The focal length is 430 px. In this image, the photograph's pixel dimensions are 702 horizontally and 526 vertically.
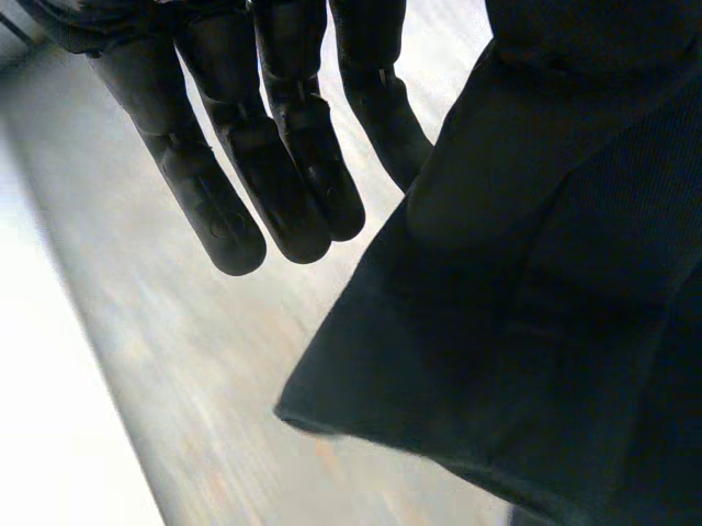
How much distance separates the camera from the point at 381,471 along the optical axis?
520 mm

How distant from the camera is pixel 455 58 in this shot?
0.748m

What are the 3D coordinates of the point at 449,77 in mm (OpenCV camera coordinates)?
(168, -327, 739)

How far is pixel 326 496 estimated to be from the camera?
1.735 ft

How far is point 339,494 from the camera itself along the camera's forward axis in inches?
20.55

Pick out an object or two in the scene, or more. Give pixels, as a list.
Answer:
- shorts (527, 328)

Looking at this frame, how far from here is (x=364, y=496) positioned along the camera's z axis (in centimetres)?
51.4

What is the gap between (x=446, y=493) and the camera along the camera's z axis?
1.616 feet

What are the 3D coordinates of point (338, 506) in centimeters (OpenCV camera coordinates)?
(-1.6, 29.1, 51.7)

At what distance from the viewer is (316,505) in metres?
0.533

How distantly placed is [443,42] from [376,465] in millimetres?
703

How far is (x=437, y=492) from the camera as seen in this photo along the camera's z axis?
1.626 feet
